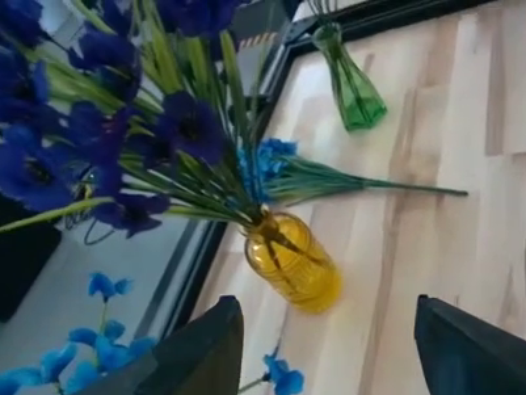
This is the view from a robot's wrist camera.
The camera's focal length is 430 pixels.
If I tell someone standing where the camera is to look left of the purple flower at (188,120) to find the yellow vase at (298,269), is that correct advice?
no

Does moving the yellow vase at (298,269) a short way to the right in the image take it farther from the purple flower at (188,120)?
yes

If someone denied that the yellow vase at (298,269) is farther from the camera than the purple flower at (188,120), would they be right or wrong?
wrong

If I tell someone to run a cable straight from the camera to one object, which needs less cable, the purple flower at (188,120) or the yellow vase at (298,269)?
the purple flower

